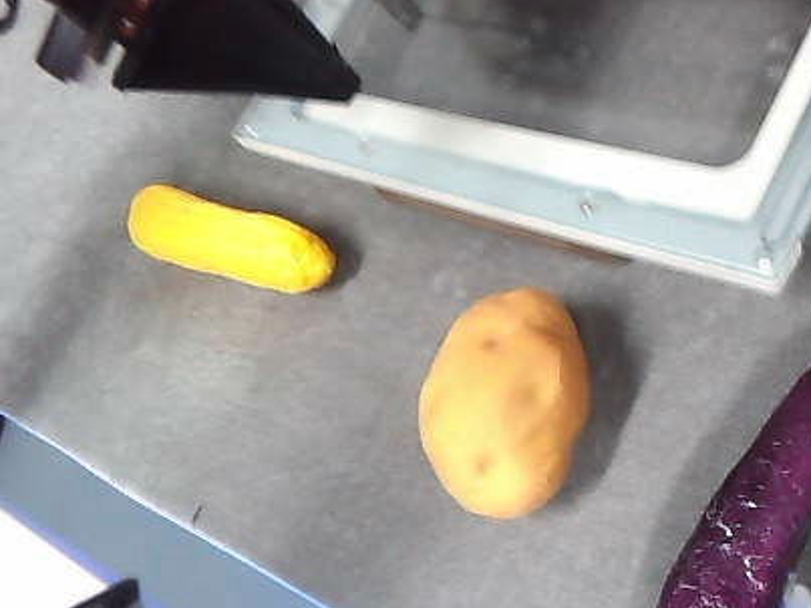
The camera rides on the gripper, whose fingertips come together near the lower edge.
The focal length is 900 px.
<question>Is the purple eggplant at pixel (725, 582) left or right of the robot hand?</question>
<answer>right</answer>
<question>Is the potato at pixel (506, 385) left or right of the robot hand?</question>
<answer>right</answer>
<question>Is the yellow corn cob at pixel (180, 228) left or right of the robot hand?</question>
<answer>left</answer>
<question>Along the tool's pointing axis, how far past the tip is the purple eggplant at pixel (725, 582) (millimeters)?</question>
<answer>150</answer>
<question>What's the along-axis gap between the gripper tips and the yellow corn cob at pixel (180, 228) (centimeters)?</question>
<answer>36.3</answer>
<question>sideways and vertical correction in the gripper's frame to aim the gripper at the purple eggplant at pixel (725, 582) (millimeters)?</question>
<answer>right 87, then down 87</answer>
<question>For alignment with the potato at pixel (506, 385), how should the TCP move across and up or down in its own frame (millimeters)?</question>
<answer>right 15, then down 35</answer>
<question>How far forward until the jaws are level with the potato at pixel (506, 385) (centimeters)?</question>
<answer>20.7</answer>
